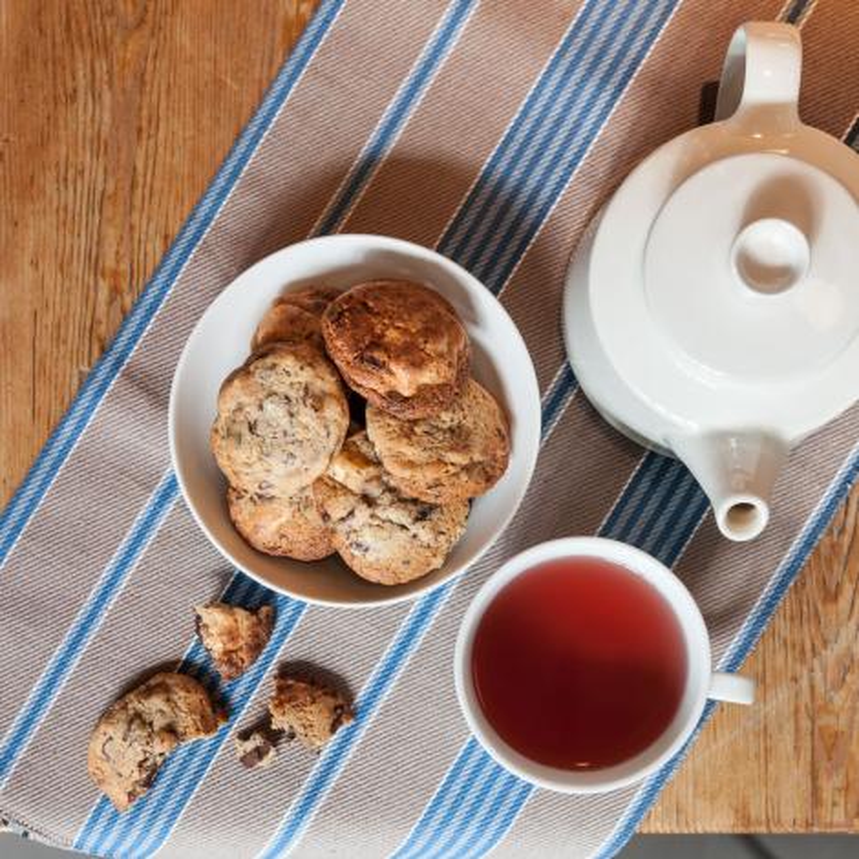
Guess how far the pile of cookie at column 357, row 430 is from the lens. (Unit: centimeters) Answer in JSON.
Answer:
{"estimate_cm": 66.6}
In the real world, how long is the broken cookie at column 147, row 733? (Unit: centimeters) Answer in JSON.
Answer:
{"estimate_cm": 6.2}
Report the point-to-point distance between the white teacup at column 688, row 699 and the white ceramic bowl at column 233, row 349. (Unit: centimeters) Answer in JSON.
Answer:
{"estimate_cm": 23.8}
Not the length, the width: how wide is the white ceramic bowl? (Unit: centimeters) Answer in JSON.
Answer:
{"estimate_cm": 15.1}
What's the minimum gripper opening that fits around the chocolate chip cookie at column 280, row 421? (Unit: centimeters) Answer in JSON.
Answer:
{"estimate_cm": 6.2}
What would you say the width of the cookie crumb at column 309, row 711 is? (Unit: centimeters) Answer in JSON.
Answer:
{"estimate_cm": 3.4}
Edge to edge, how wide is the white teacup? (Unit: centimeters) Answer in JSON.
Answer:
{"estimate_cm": 10.4}
